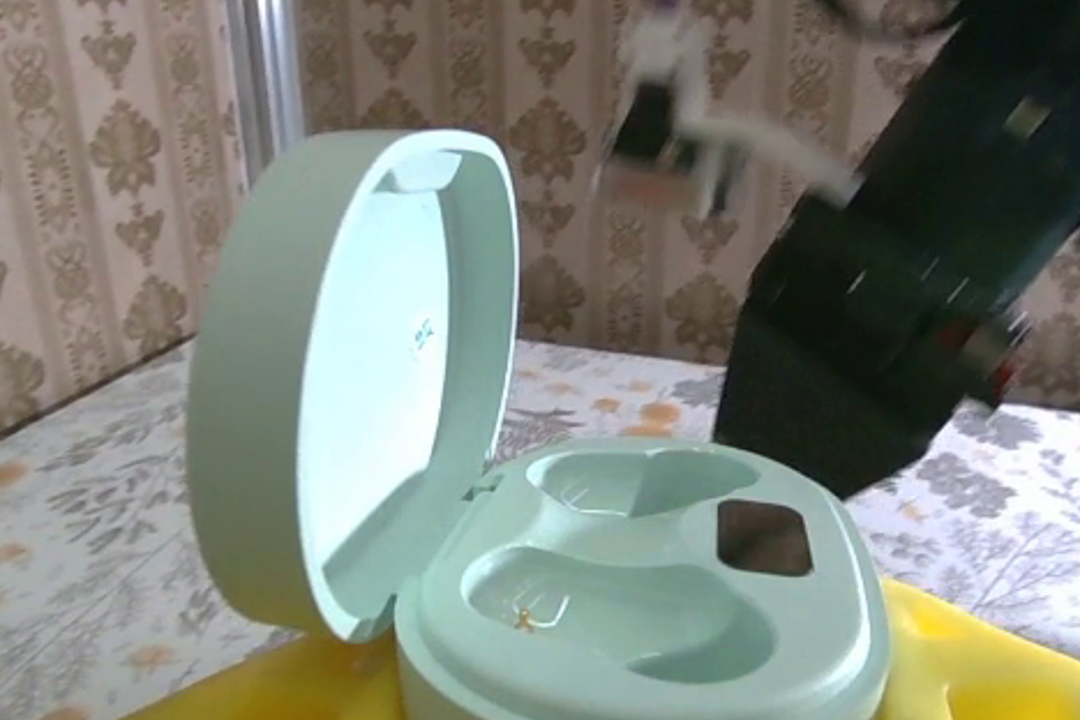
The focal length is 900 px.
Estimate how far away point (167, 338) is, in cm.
73.3
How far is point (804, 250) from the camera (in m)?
0.225
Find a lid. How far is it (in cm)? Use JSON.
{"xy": [351, 363], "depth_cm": 7.7}
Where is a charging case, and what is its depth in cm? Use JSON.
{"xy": [621, 698], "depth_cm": 5.7}
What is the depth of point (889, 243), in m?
0.212
